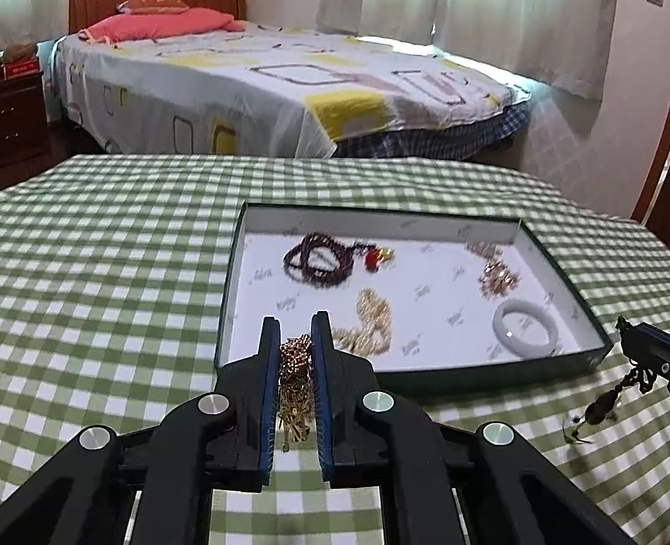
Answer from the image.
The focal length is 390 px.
Measured from the camera, point 6,428 is 7.1 inches away.
Measured from the camera, point 457,344 is 12.4 inches away.
Measured from the camera, point 94,104 is 48.9 inches away.
Measured from the camera, point 44,130 is 60.9 inches away.
Measured from the camera, point 158,77 is 34.7 inches away.
Measured from the camera, point 272,184 is 19.9 inches away.
A straight line from point 6,428 to point 158,77 would be 38.9 inches long.
Point 130,51 sits 45.3 inches from the camera.
